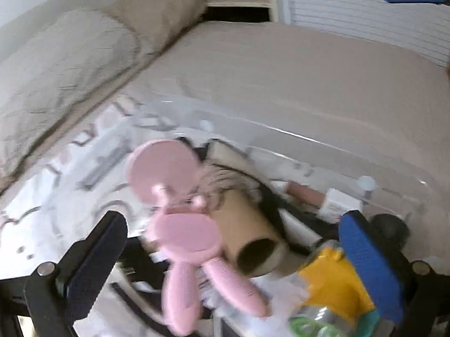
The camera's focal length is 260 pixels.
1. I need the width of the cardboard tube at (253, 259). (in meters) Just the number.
0.043
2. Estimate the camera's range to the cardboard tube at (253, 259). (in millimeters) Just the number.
192
